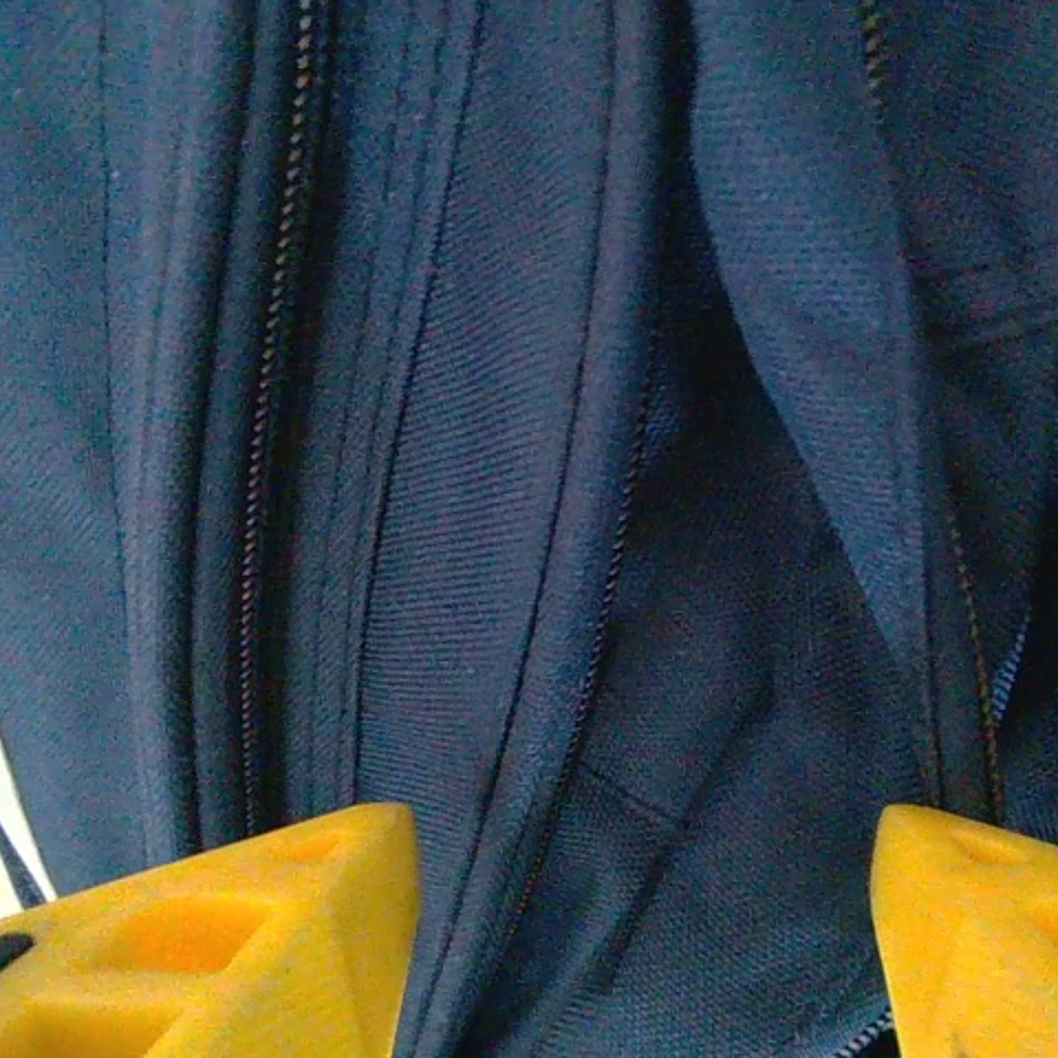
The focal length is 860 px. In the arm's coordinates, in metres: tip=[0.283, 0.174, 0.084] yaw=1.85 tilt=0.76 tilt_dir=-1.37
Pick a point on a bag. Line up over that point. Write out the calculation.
Bag: pixel (360, 461)
Spot straight below the gripper: (752, 765)
Gap right in the picture ≈ -0.042 m
Gap up in the picture ≈ 0.036 m
Picture right, in the arm's axes = (cos(yaw), sin(yaw)) = (cos(1.85), sin(1.85)) = (-0.276, 0.961)
Picture up, in the arm's axes = (-sin(yaw), cos(yaw)) = (-0.961, -0.276)
Move = gap right × picture right + gap up × picture up = -0.042 × (-0.276, 0.961) + 0.036 × (-0.961, -0.276) = (-0.023, -0.050) m
Target = tip + move = (0.283, 0.174) + (-0.023, -0.050) = (0.260, 0.124) m
Length of the move = √((-0.023)² + (-0.050)²) = 0.055 m
Already lined up (within 0.02 m)? 0.055 ≥ 0.02, so no
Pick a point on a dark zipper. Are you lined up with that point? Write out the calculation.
Dark zipper: pixel (252, 589)
Spot straight below the gripper: (752, 765)
Gap right in the picture ≈ -0.052 m
Gap up in the picture ≈ 0.019 m
Picture right, in the arm's axes = (cos(yaw), sin(yaw)) = (cos(1.85), sin(1.85)) = (-0.276, 0.961)
Picture up, in the arm's axes = (-sin(yaw), cos(yaw)) = (-0.961, -0.276)
Move = gap right × picture right + gap up × picture up = -0.052 × (-0.276, 0.961) + 0.019 × (-0.961, -0.276) = (-0.004, -0.055) m
Target = tip + move = (0.283, 0.174) + (-0.004, -0.055) = (0.279, 0.119) m
Length of the move = √((-0.004)² + (-0.055)²) = 0.055 m
Lined up (within 0.02 m)? 0.055 ≥ 0.02, so no
